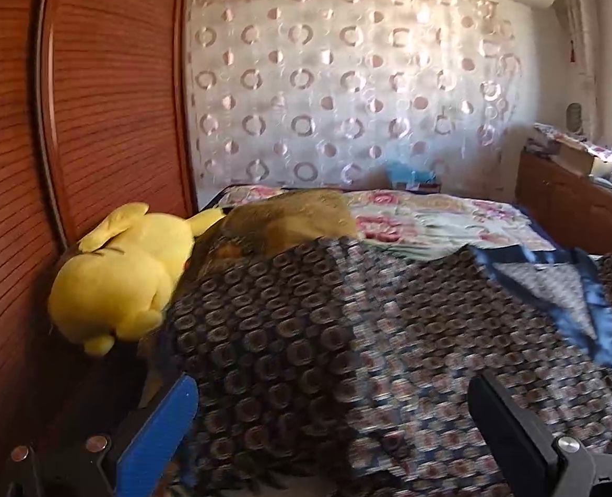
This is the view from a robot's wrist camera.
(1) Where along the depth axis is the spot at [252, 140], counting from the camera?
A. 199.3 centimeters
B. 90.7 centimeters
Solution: A.
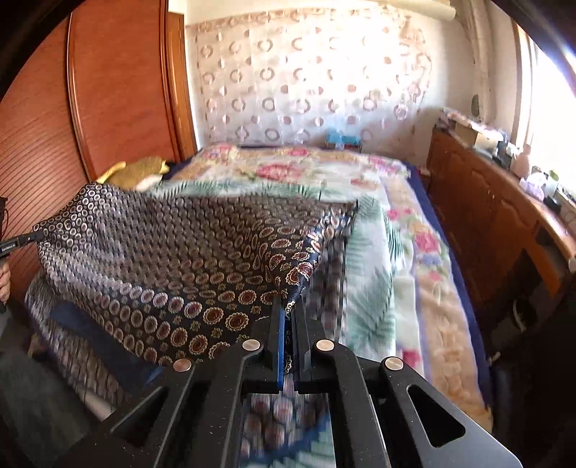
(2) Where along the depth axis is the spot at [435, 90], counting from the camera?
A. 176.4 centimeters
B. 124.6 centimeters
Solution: B.
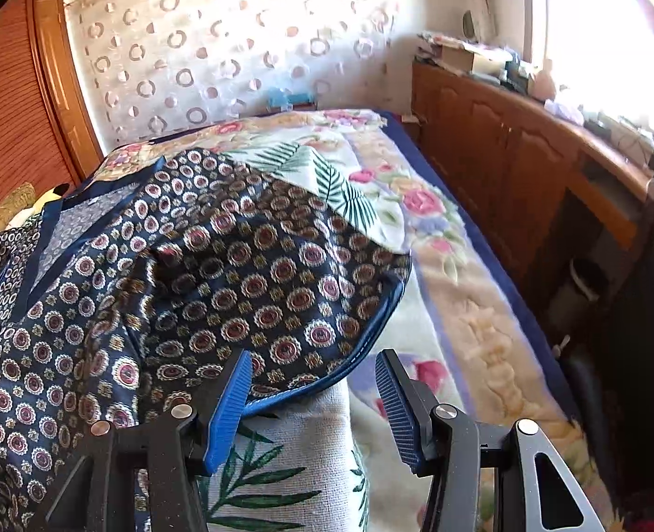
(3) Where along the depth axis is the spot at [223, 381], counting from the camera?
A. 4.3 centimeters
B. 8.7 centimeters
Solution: B.
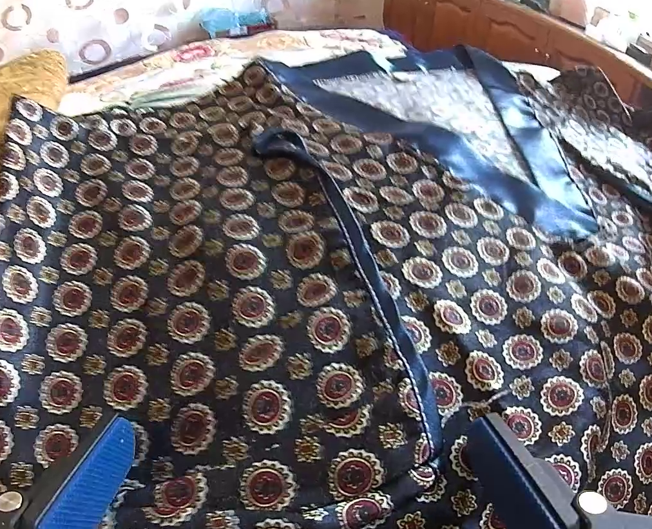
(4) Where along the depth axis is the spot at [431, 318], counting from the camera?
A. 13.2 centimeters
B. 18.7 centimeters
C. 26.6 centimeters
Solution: A.
